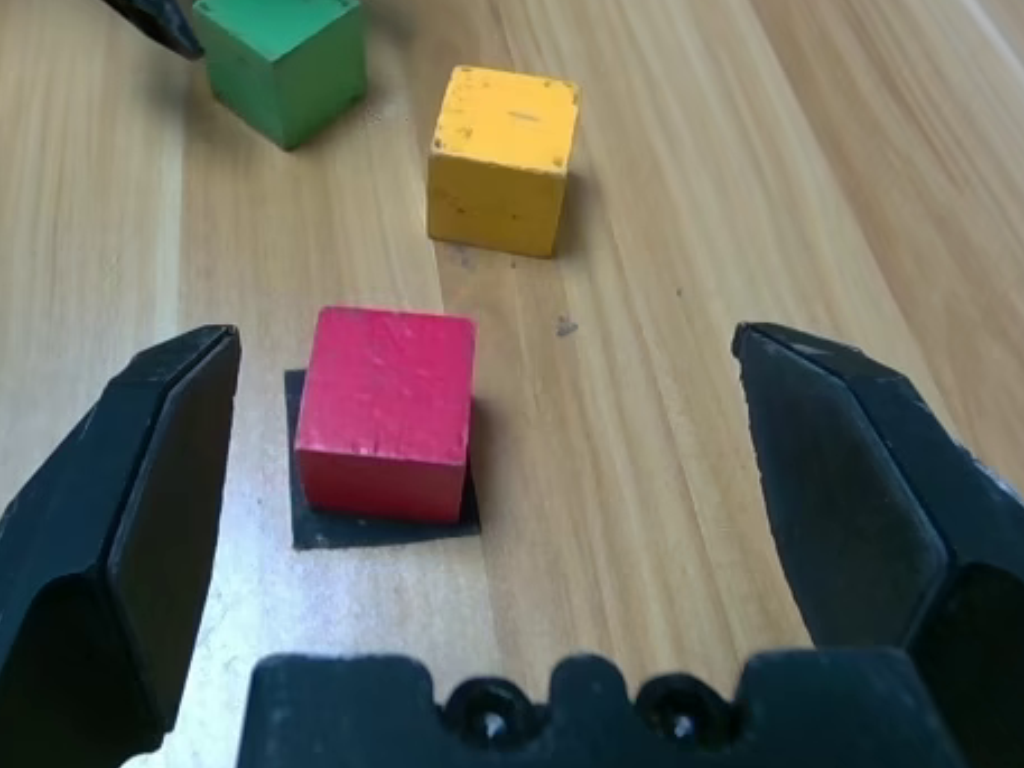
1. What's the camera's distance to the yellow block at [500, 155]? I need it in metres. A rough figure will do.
about 0.25 m
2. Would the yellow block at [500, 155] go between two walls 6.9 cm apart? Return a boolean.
true
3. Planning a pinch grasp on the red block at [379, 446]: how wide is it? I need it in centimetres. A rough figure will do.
about 4 cm
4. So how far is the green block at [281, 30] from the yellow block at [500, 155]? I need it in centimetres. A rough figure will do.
about 8 cm
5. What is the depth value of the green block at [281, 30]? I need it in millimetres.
about 275 mm
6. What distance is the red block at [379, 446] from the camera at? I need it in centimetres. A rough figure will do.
about 20 cm
